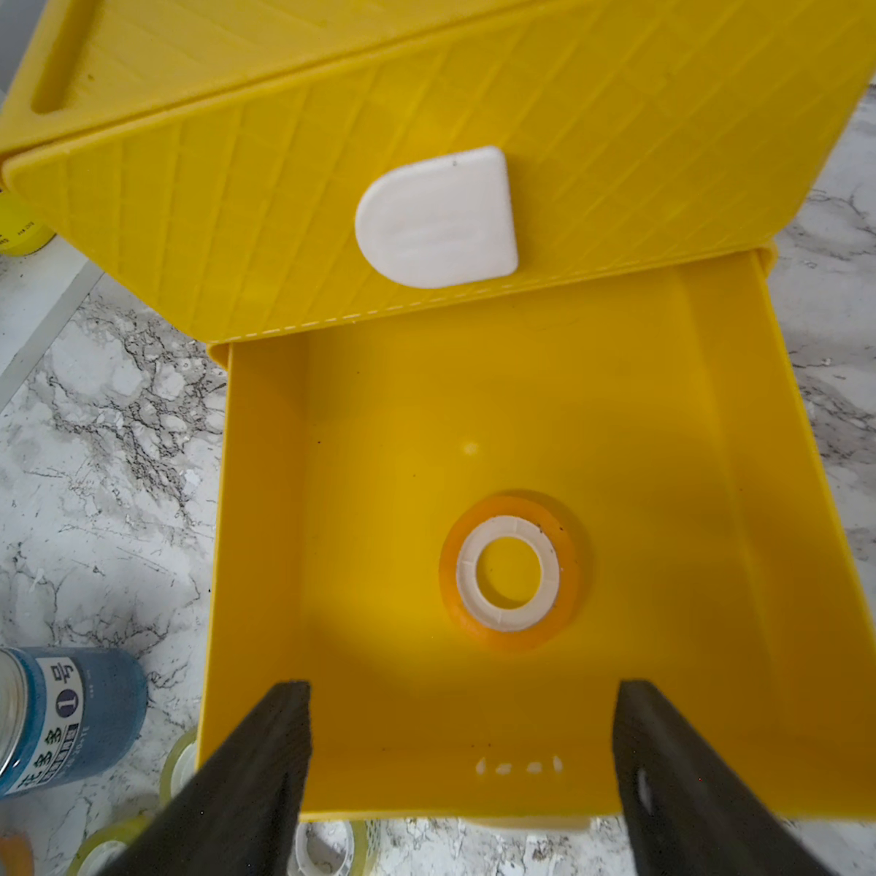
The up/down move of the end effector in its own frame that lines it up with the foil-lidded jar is 11.5 cm down.
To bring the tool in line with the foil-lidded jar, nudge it left.
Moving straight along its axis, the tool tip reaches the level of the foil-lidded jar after 7.7 cm.
